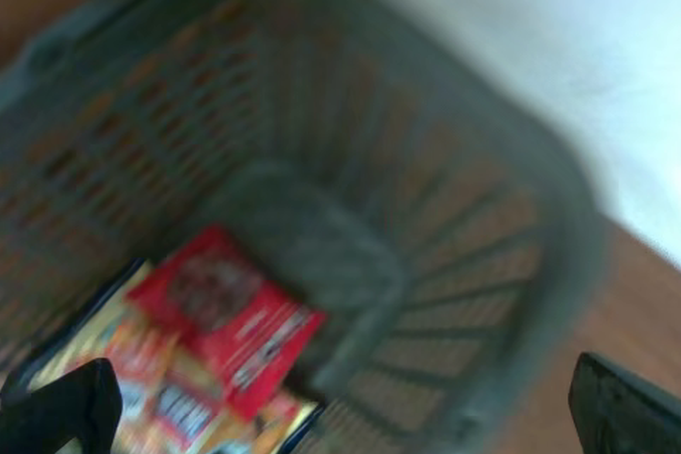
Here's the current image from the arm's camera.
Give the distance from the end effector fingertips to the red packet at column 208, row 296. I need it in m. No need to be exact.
Approximately 0.35 meters.
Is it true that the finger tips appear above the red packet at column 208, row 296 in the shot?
No.
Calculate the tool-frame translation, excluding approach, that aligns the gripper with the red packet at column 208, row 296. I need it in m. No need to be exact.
Shift 0.13 meters left and 0.18 meters down.
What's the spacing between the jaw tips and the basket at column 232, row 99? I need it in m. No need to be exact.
0.32 meters from the fingertips.
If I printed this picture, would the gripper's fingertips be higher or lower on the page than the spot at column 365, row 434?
In the picture, the gripper's fingertips appear higher than the spot at column 365, row 434.
